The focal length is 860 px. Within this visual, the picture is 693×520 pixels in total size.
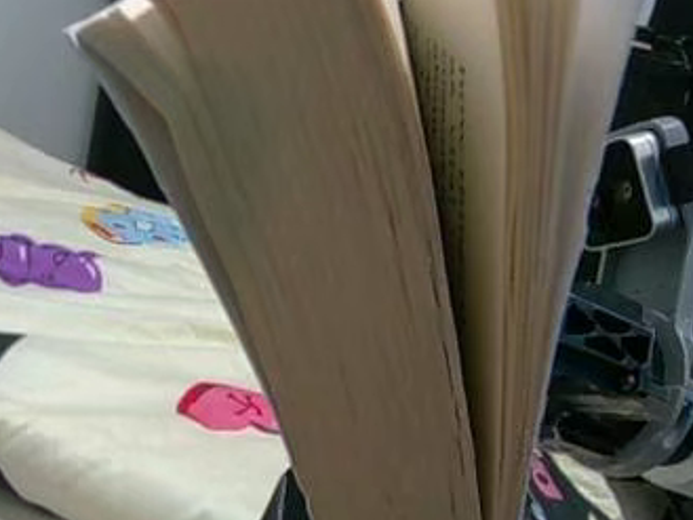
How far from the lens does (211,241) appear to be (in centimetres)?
6.1

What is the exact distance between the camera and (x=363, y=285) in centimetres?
6.0

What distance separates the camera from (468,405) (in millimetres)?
63

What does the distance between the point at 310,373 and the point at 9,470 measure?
46.2cm

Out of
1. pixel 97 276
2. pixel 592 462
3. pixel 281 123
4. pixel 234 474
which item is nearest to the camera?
pixel 281 123

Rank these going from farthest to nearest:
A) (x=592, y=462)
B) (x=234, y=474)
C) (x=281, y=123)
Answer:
(x=234, y=474) → (x=592, y=462) → (x=281, y=123)

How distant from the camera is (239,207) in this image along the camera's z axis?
0.197 feet

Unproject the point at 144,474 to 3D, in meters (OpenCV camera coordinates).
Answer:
(-0.109, 0.115, 0.452)

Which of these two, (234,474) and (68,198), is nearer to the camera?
(234,474)

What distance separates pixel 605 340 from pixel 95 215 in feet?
2.18

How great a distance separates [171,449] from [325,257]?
0.43 meters

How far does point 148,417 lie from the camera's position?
1.605ft

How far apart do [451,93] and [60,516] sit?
0.46 metres

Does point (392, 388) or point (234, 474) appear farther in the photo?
point (234, 474)

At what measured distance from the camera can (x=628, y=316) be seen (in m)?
0.29

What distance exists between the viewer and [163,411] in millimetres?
503

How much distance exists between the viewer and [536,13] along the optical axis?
0.190ft

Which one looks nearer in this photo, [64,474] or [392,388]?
[392,388]

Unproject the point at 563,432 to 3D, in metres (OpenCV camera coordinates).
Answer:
(0.078, 0.062, 0.311)

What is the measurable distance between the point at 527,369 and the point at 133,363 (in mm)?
524

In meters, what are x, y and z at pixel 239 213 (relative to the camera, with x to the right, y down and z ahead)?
(-0.008, -0.003, 0.060)

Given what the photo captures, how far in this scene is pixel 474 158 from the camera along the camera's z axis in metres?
0.06
